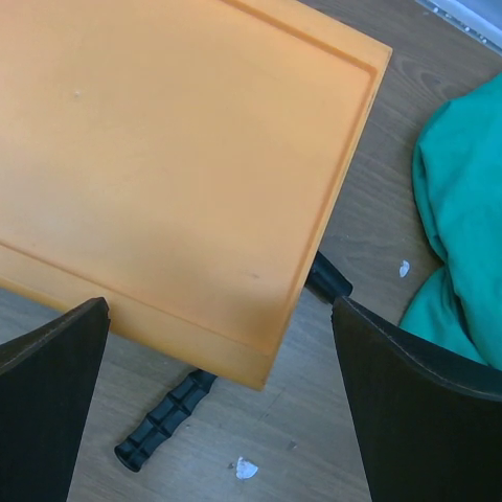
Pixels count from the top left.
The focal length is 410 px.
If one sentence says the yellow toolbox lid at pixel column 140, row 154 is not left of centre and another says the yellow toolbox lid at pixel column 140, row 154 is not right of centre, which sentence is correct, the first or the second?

the second

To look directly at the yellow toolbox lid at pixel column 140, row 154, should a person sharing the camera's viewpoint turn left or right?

left

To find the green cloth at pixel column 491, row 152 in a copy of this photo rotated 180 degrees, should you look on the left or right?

left

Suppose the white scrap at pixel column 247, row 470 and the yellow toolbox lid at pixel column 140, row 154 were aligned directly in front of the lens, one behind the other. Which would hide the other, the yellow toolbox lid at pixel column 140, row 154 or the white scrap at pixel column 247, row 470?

the yellow toolbox lid

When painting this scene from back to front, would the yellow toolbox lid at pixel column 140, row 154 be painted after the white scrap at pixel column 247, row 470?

yes

